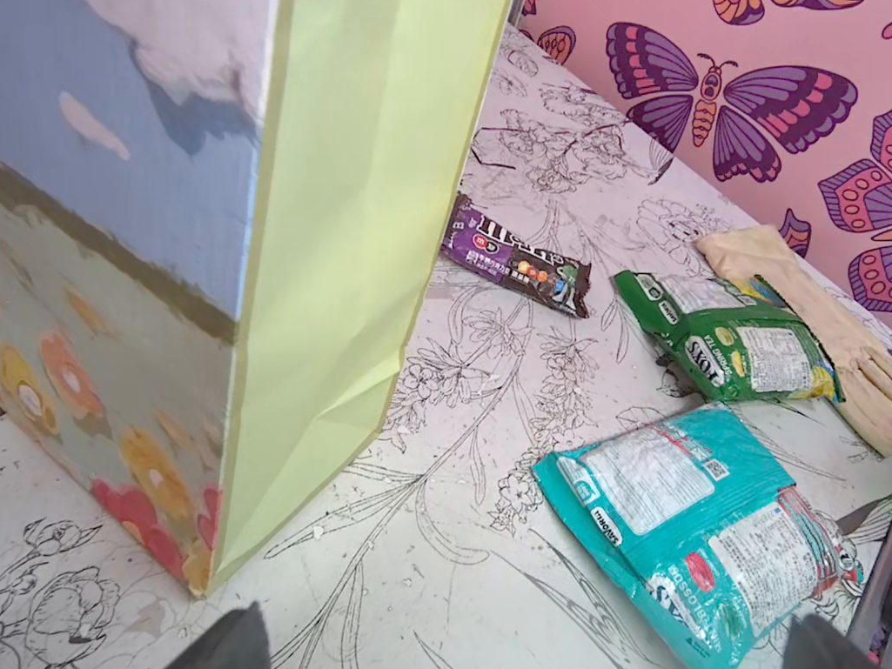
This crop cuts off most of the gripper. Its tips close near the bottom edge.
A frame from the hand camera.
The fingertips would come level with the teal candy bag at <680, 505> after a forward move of 17.6 centimetres.
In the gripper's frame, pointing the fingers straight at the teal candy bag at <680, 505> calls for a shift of 8.2 centimetres to the right and 14.1 centimetres down.
